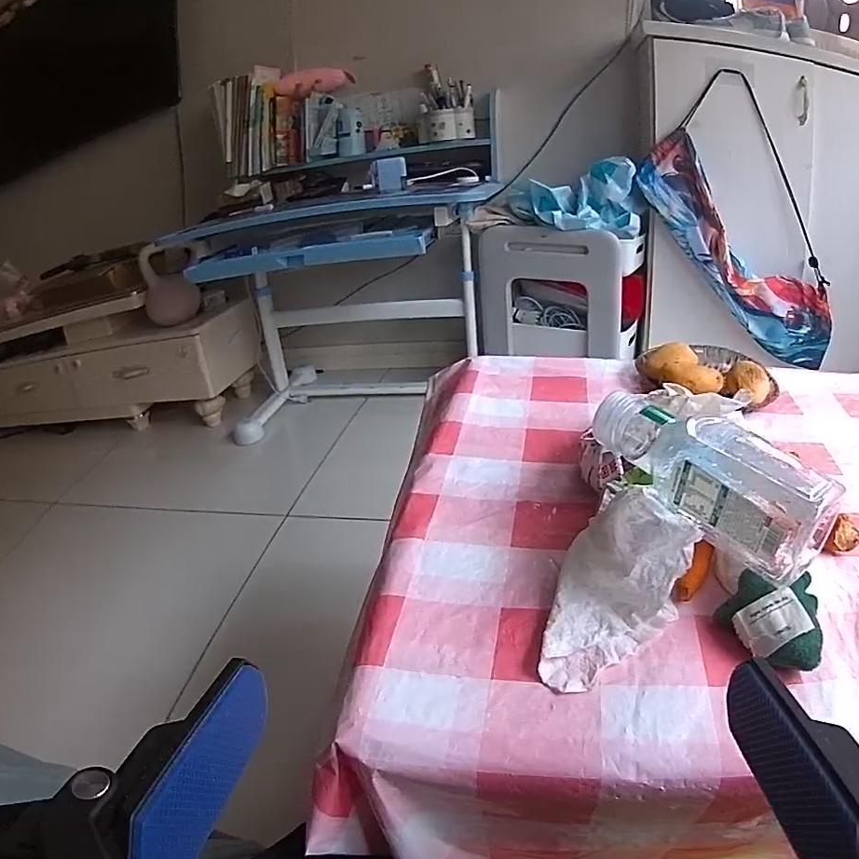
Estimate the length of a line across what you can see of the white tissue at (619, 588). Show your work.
Real size ≈ 10.5 cm
Endpoints: (591, 686), (648, 490)
Apparent size = √((648 − 591)² + (686 − 490)²) = 204 px
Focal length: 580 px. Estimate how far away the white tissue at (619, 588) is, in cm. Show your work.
Depth = focal length × real size / apparent size = 580 × 10.5 / 204 = 29.9 cm
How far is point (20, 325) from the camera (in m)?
1.369
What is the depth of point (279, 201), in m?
1.306
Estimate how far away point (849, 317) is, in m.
1.244
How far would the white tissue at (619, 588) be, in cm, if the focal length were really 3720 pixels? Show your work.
Depth = focal length × real size / apparent size = 3720 × 10.5 / 204 = 191.5 cm
